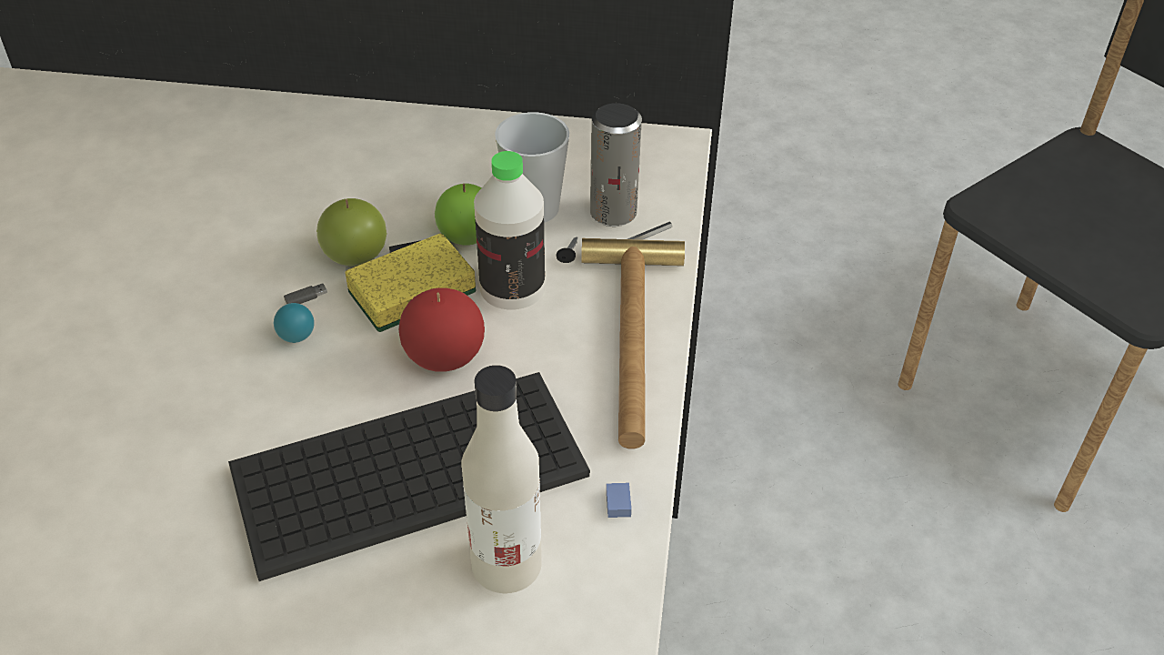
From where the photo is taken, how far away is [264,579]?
3.320 ft

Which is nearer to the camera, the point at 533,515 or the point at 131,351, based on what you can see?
the point at 533,515

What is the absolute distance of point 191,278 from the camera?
1.28 metres

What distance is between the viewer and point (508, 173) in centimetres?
114.9

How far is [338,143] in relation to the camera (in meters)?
1.45

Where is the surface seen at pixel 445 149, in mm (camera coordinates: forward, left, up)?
(1445, 164, 214)

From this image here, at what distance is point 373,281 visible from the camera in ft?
4.05

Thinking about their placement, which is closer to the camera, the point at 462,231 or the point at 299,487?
the point at 299,487

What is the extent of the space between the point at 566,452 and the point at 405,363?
0.20 metres

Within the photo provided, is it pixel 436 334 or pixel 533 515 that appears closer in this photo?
pixel 533 515

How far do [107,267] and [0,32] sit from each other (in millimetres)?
561

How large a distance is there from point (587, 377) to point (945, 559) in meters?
1.21

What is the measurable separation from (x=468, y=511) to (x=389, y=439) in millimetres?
182

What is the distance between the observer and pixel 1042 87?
3.20 meters

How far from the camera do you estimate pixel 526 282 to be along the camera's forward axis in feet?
4.03

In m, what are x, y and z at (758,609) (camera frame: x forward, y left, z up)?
(2.063, -0.303, -0.483)

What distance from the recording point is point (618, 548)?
104.1cm
